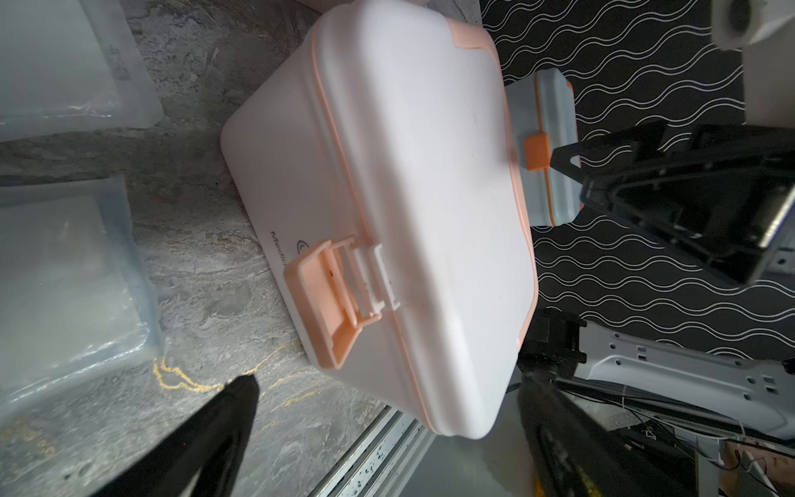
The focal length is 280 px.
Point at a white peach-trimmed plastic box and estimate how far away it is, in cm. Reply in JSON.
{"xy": [368, 147], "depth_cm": 11.7}
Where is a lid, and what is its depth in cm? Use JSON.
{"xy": [410, 78], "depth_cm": 11.9}
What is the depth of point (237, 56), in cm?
21.1
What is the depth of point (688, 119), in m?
0.48
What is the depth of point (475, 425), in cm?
14.7
